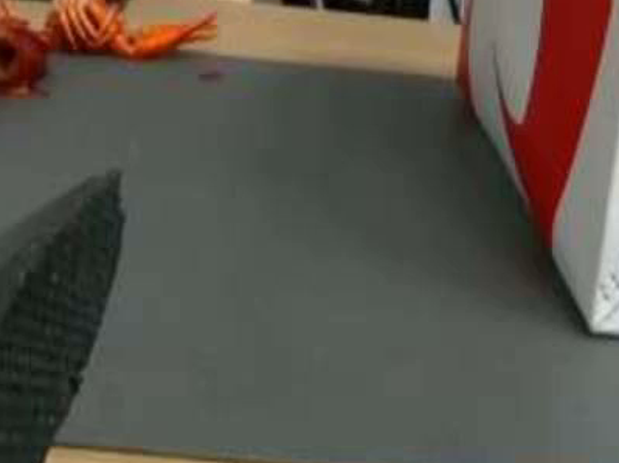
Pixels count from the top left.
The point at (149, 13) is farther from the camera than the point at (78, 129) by 325 mm.
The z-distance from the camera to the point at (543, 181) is 287 mm.
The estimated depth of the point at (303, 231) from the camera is 301 mm.
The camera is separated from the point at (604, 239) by 233 mm.
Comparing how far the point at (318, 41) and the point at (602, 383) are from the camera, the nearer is the point at (602, 383).
